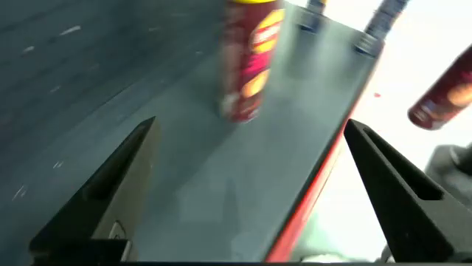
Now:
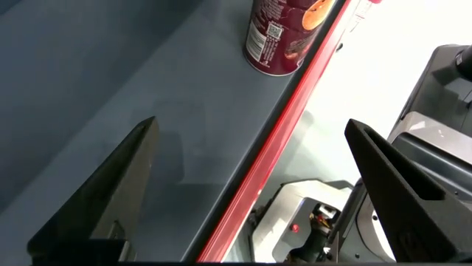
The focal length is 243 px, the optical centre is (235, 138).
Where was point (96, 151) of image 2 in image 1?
[174, 223]
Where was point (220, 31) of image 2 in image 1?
[259, 137]
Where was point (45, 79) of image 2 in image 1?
hidden
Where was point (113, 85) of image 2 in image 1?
[186, 174]
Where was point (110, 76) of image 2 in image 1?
[185, 168]
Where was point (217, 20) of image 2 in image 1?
[257, 129]
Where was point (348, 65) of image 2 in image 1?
hidden
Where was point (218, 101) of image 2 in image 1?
[258, 191]
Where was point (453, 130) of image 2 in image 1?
hidden
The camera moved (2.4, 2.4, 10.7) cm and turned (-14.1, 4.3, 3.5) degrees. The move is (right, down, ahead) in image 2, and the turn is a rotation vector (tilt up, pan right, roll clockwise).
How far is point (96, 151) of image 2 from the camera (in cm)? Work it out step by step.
Match in image 1: (174, 223)
Lens distortion: small
Corrected for the turn = (174, 223) rotated by (14.1, -4.3, -3.5) degrees = (161, 165)
Shift in x = 161 - 96 = 65 px
Pixels from centre = 161 - 235 = -74 px
Depth = (focal length * move right - pixels from centre * move ahead) / shift = (243 * 2.4 - (-74) * 10.7) / 65 = (583.2 - (-791.8)) / 65 = 1375 / 65 = 21.2 cm
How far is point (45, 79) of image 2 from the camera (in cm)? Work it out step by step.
Match in image 1: hidden, so can't triangulate
Depth ≈ 23.3 cm
